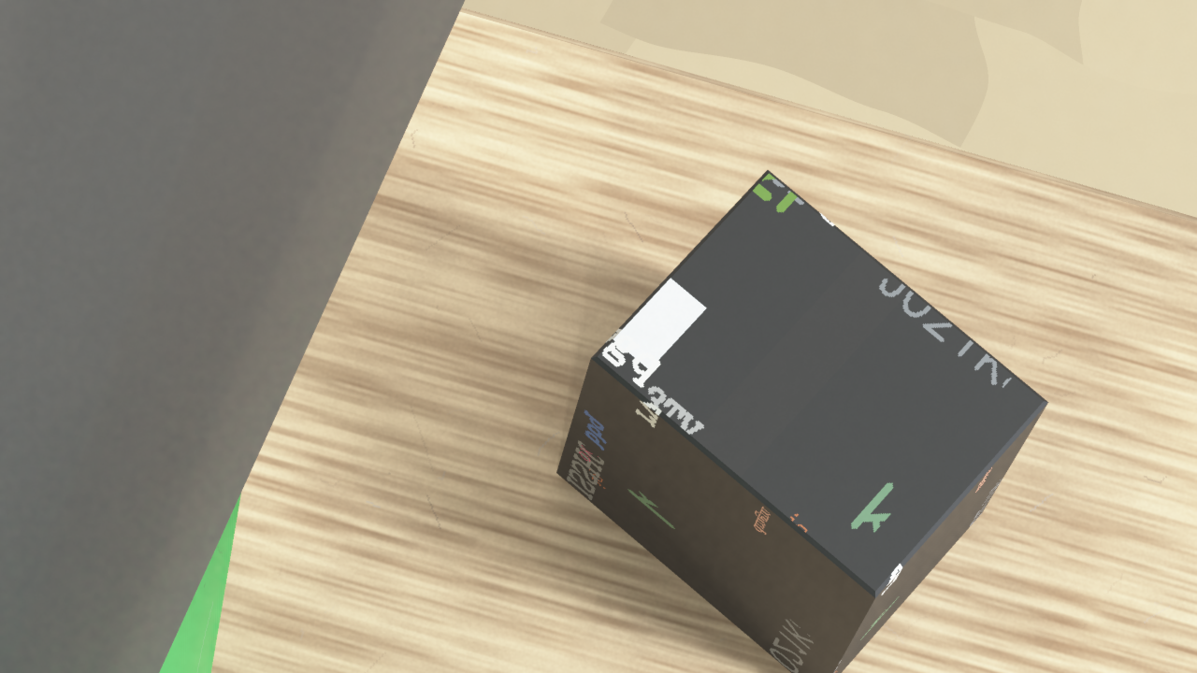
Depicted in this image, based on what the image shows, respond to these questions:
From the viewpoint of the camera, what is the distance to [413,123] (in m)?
0.91

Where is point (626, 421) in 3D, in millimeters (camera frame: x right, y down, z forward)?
(5, 16, 836)

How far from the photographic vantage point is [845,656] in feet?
2.81

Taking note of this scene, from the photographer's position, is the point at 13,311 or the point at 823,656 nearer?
the point at 13,311

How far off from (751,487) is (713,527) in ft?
0.10

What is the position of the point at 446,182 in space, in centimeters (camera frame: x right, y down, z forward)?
(-3.1, -3.1, 90.7)

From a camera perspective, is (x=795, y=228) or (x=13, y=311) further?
(x=795, y=228)

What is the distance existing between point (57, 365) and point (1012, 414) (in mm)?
412

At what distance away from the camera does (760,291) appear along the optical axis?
32.73 inches

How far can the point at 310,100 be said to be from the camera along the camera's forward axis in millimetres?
382

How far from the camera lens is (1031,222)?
36.12 inches

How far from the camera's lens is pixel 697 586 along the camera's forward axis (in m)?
0.88

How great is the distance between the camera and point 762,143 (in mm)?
917

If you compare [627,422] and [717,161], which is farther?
[717,161]

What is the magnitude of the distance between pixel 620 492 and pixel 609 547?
0.76 inches

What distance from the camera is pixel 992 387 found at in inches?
32.66

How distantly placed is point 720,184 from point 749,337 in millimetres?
91

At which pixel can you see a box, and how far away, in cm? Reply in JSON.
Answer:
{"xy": [794, 430], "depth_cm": 82.2}
